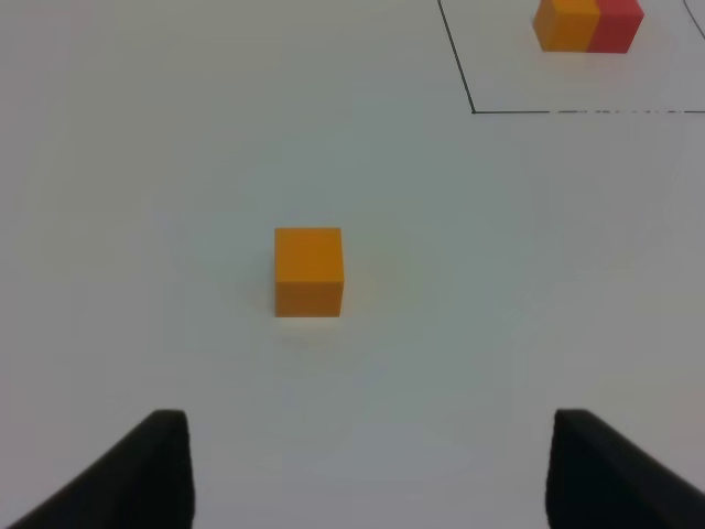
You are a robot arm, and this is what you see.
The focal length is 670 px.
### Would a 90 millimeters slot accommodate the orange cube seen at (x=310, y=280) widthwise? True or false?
true

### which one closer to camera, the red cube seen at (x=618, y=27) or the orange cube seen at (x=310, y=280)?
orange cube

